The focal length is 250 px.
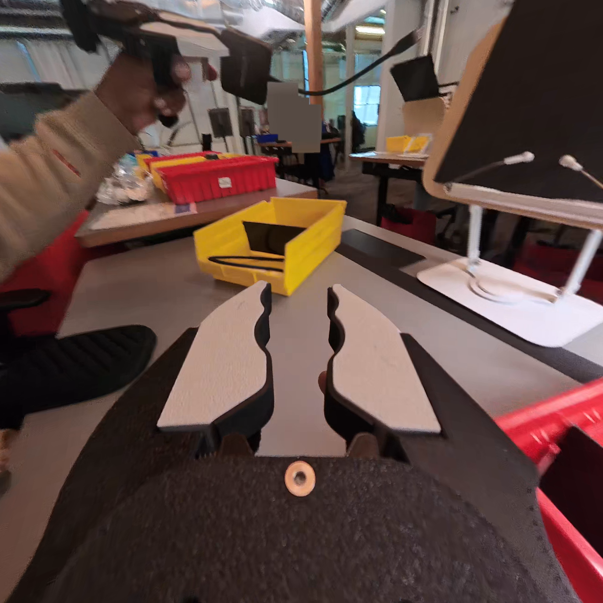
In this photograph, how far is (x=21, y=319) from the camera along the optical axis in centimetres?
70.1

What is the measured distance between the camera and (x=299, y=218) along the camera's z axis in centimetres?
66.7

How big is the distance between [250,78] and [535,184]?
1.249 feet

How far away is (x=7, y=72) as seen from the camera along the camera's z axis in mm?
4198

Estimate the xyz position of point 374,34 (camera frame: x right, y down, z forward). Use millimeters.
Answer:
(1314, -4801, 4553)

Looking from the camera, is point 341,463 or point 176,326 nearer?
point 341,463

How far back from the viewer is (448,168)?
15.87 inches

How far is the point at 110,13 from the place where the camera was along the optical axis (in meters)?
0.276

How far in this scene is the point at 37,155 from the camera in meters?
0.317

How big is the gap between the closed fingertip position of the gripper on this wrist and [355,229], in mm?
637

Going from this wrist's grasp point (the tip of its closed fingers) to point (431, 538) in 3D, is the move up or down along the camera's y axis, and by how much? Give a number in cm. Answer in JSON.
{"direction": "down", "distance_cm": 4.8}

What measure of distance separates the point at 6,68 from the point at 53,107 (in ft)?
3.028

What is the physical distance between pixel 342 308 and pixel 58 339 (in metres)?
0.474

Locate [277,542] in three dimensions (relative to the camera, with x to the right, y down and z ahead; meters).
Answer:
(-0.004, 0.040, 0.042)

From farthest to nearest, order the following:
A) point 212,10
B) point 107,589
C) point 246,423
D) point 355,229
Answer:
point 212,10 > point 355,229 > point 246,423 > point 107,589

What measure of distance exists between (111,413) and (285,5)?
630.5 centimetres

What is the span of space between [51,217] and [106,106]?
6.44 inches

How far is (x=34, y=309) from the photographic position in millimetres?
692

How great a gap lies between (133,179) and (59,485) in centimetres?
111.3

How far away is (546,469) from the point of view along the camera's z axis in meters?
0.186

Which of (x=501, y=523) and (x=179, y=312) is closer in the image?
(x=501, y=523)

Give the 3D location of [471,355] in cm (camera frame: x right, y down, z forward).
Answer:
(21.9, 6.9, 32.6)

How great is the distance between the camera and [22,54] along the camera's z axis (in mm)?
4198

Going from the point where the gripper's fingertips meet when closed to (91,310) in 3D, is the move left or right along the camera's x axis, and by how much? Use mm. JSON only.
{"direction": "left", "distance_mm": 394}

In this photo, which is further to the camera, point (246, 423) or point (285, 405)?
point (285, 405)

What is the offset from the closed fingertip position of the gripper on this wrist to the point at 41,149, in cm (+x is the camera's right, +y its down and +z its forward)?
(-32.6, -18.3, 17.4)

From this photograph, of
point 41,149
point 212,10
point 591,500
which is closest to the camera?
point 591,500
